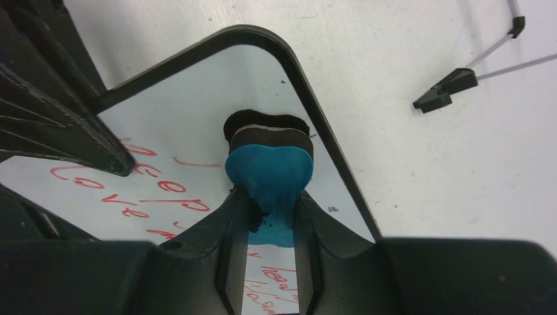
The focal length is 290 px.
In this picture, how far from the camera is the spot at pixel column 482, row 57?

34.0 centimetres.

From where the camera sits, does the spot at pixel column 254, row 200 lie nearer than the spot at pixel column 381, row 132? Yes or no?

Yes.

What distance separates the spot at pixel column 516, row 95 from the spot at pixel column 254, row 200?

41.7 centimetres.

What is the distance between the camera and the spot at pixel column 192, row 209?

18.5 centimetres.

Where along the depth axis is the spot at pixel column 129, row 88, counting from the camera?

12.0 centimetres.

Is the spot at pixel column 116, row 239 more remote from the camera than the spot at pixel column 516, row 95? Yes or no?

No.

